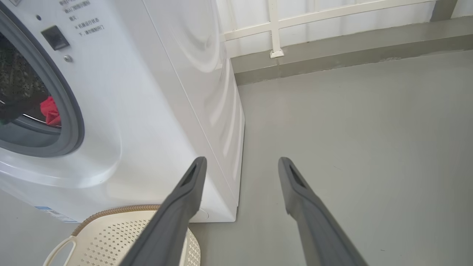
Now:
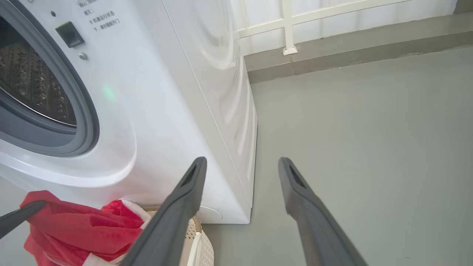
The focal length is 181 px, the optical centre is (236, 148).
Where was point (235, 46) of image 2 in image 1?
[222, 49]
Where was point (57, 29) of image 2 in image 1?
[42, 32]
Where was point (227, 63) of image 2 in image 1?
[213, 66]
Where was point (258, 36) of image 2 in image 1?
[246, 38]
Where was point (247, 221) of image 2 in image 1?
[233, 220]
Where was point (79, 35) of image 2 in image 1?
[64, 38]
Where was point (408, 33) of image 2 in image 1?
[388, 38]
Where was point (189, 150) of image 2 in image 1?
[174, 152]
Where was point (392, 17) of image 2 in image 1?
[374, 23]
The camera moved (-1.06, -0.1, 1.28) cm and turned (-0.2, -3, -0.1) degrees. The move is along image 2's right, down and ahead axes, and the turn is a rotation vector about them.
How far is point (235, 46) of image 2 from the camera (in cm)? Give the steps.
Same point in image 1: (222, 49)
Lens distortion: small
Corrected for the turn = (222, 49) rotated by (0.2, 3, 0.1) degrees = (232, 48)
Parallax in x = 232 - 235 = -3 px, too small to triangulate
Depth by eye ≈ 50.6 cm
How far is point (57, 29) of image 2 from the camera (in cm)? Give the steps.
Same point in image 1: (42, 32)
Lens distortion: too large to triangulate
Depth by eye ≈ 17.9 cm
